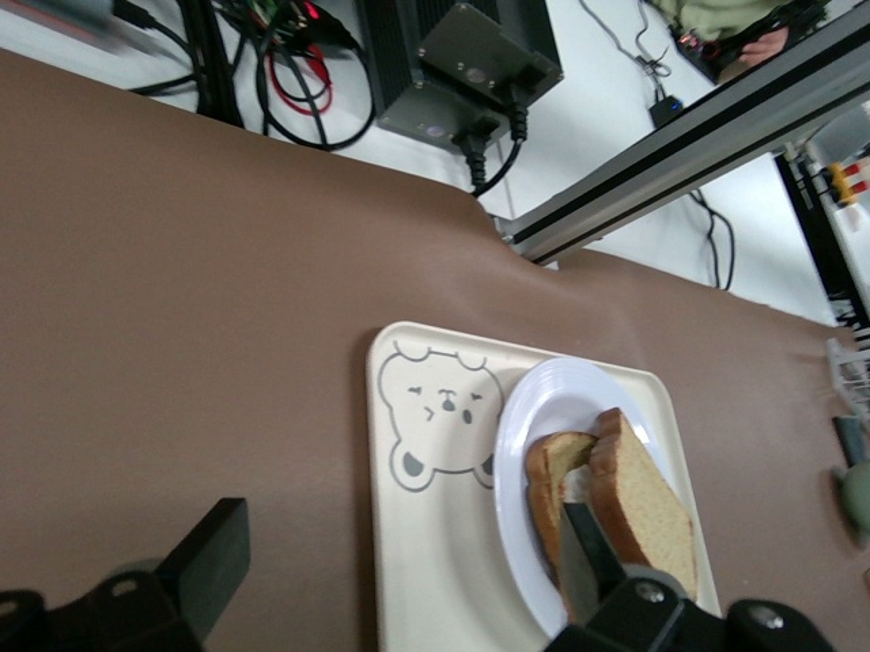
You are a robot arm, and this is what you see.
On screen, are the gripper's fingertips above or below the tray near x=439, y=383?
The gripper's fingertips appear below the tray near x=439, y=383 in the photo.
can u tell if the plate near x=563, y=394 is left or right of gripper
Right for the plate.
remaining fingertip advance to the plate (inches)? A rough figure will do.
10 inches ahead.
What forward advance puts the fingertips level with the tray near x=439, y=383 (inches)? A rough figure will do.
Around 9 inches to go.
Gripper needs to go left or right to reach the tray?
I'd say right.
